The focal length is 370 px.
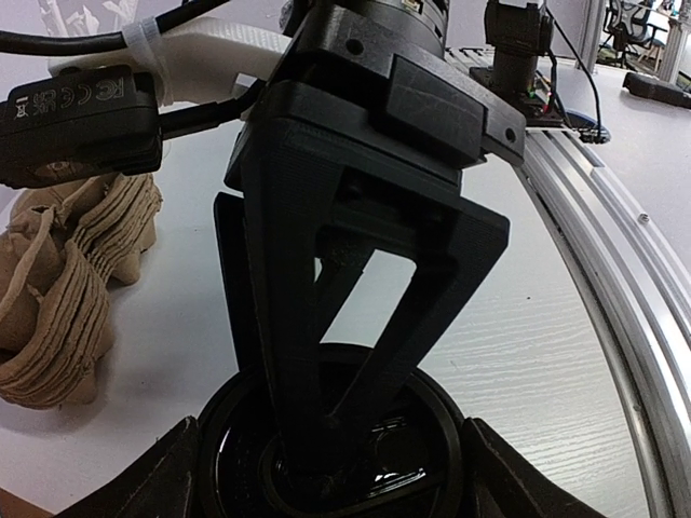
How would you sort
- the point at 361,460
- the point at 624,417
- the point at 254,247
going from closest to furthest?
the point at 254,247, the point at 361,460, the point at 624,417

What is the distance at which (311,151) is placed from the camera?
0.213ft

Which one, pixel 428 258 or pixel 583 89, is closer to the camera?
pixel 428 258

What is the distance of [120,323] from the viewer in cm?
24.9

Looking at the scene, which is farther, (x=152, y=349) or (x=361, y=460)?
(x=152, y=349)

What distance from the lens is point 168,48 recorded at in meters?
0.08

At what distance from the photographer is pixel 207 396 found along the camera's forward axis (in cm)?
20.6

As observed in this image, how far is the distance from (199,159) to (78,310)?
0.898 feet

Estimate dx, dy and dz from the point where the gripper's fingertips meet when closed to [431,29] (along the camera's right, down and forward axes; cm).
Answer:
(3.2, -12.6, 0.9)

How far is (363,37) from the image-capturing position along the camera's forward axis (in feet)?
0.22

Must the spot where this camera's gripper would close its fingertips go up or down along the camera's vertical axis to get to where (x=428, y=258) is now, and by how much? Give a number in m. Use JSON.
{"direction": "up", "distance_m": 0.051}

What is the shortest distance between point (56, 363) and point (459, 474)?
7.78 inches

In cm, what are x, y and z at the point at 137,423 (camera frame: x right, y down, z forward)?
(-12.5, 10.8, 19.3)

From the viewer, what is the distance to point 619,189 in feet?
0.96

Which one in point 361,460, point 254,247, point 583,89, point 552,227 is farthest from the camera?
point 583,89

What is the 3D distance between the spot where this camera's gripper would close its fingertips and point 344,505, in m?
0.02

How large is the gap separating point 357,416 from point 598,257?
10.30 inches

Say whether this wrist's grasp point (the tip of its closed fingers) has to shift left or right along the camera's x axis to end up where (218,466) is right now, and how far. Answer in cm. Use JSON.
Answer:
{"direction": "left", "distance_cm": 3.1}

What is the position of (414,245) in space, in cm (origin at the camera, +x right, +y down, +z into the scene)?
(1.9, -0.2, 8.6)

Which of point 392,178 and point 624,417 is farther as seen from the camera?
point 624,417

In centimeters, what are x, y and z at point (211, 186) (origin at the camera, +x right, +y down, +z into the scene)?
(-12.8, -6.9, 36.2)

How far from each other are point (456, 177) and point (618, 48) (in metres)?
4.97

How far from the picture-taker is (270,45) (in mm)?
81

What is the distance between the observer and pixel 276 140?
2.48 inches

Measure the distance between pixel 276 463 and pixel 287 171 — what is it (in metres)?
0.08

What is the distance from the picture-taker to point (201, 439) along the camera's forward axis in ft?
0.29

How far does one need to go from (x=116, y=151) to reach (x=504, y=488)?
12.5 centimetres
